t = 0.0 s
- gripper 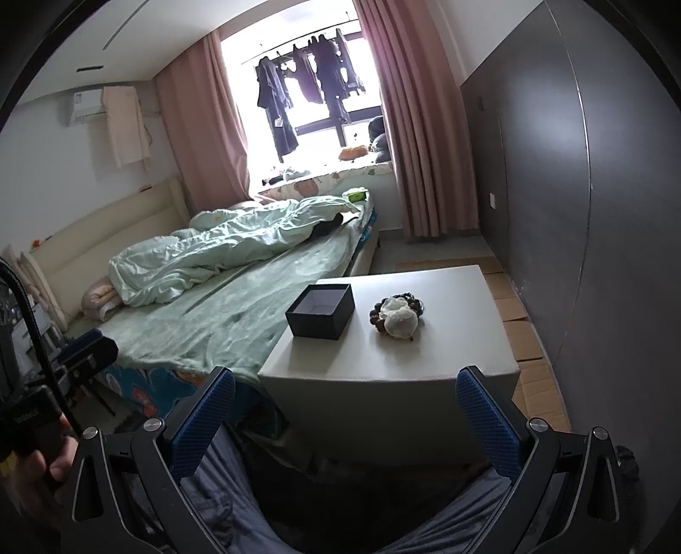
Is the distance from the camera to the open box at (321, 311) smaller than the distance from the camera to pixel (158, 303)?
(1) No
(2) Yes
2
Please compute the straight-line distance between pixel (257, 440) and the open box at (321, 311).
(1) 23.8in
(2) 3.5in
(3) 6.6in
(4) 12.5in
4
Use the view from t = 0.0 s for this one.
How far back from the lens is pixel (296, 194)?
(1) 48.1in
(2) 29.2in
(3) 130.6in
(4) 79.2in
4
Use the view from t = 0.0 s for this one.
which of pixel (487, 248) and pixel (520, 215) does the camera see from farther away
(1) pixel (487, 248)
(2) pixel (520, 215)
1
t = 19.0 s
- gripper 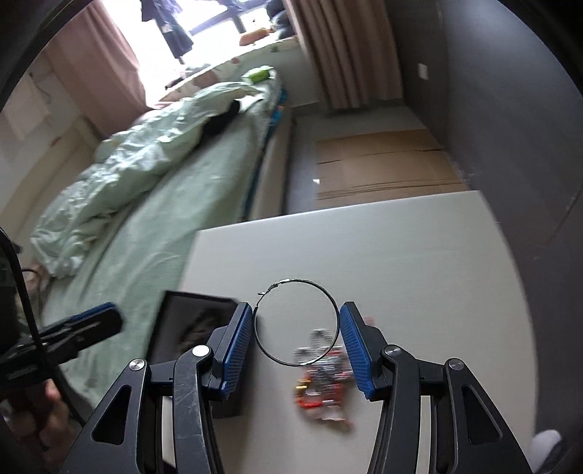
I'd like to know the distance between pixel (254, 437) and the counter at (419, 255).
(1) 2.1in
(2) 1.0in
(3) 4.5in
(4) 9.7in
4
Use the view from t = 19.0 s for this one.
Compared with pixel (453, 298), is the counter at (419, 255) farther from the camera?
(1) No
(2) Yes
2
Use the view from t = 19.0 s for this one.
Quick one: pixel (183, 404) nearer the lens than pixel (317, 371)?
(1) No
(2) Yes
2
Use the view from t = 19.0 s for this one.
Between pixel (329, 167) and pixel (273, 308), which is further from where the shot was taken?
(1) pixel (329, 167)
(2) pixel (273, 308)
1
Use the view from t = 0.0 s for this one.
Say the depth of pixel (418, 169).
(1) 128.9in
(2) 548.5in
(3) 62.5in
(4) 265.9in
3
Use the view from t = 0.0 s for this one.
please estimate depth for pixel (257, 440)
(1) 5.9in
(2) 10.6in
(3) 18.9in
3
